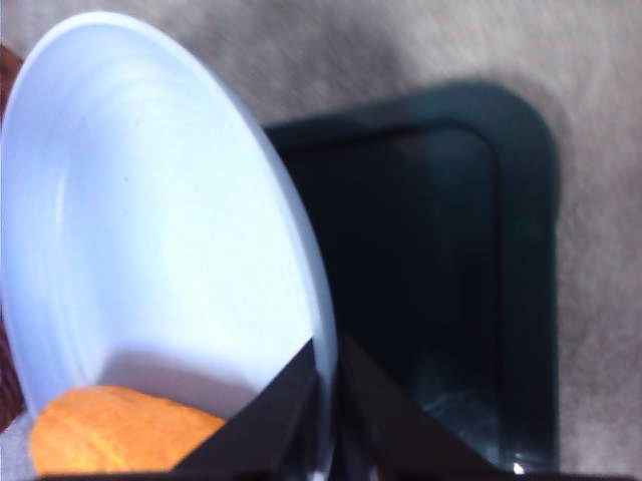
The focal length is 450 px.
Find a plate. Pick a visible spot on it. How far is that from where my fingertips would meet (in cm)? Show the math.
Where the fingertips would meet: pixel (332, 347), depth ≈ 12.3 cm
Plate: pixel (164, 275), depth ≈ 17.6 cm
Ahead = object depth - fingertip depth = 17.6 - 12.3 = 5.3 cm
Right of the fingertips ≈ -6.5 cm
Down from the fingertips ≈ -1.6 cm
Distance = sqrt(ahead^2 + right^2 + down^2) = sqrt(5.3^2 + (-6.5)^2 + (-1.6)^2) = 8.5 cm
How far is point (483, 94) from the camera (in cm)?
11.8
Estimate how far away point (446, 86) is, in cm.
12.4
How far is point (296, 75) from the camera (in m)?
0.160
